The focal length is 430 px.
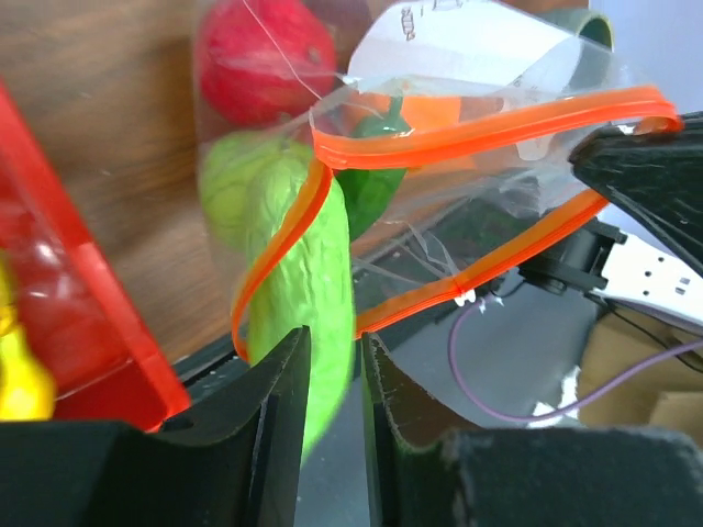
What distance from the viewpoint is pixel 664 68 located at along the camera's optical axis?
563mm

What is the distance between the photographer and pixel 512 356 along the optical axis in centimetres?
67.8

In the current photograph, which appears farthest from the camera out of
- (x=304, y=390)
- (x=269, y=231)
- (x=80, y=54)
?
(x=80, y=54)

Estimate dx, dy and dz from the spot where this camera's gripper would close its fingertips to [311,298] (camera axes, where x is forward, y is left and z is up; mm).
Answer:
(24, 11, 12)

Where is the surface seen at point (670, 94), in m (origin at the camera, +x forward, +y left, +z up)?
(0.573, -0.422, 0.233)

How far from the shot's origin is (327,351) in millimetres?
176

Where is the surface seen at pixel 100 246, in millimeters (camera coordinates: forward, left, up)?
(287, 175, 14)

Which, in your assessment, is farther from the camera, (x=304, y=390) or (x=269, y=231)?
(x=269, y=231)

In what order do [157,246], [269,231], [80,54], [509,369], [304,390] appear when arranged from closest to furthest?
[304,390]
[269,231]
[80,54]
[157,246]
[509,369]

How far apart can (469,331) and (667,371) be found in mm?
370

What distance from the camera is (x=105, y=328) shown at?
303 mm

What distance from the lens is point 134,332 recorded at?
0.240 metres

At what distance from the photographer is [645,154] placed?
12.6cm

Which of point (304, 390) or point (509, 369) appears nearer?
point (304, 390)

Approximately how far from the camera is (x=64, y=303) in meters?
0.282

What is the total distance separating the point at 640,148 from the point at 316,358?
134mm

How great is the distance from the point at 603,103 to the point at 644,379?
0.760 metres

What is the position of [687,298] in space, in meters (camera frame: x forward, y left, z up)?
(0.389, -0.302, -0.029)

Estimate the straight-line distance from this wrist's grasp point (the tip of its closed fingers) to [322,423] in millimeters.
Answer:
53

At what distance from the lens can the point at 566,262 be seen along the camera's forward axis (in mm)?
420

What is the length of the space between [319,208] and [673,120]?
11.4cm

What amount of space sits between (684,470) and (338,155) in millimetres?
123

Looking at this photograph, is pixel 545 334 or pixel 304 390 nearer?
pixel 304 390

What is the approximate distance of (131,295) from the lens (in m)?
0.309

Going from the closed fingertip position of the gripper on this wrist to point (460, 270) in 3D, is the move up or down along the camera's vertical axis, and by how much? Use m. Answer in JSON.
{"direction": "up", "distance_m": 0.023}

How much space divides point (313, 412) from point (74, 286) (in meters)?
0.207

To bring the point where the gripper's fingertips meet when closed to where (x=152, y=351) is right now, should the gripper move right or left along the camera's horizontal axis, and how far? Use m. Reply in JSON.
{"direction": "left", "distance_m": 0.113}
